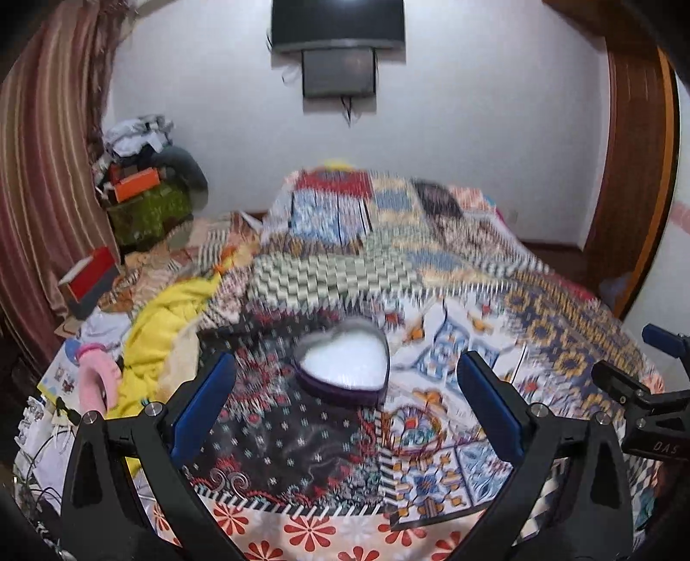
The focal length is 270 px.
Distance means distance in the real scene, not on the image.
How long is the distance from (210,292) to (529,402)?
53.8cm

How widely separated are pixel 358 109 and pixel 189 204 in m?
1.237

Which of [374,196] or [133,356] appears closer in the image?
[133,356]

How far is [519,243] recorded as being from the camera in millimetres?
665

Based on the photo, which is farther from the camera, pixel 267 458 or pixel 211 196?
pixel 211 196

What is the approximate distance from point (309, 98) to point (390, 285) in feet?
4.514

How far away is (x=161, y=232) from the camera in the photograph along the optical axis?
123.3 cm

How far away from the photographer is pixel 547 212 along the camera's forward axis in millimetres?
1567

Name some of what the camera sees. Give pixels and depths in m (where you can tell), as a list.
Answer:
- wall-mounted screen (339, 26)
- heart-shaped box (342, 367): 0.254 m

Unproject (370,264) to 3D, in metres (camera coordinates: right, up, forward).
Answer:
(0.037, 0.021, 0.411)

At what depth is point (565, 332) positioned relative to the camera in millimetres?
250

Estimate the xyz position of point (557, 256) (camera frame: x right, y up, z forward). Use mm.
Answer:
(1747, 182, 1677)

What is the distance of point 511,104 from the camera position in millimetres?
1165

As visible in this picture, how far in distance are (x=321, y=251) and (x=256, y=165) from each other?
3.871ft

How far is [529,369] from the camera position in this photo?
237mm

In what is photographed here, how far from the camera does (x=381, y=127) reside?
134.0 cm

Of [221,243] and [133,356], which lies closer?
[133,356]

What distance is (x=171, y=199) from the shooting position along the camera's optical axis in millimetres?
1307
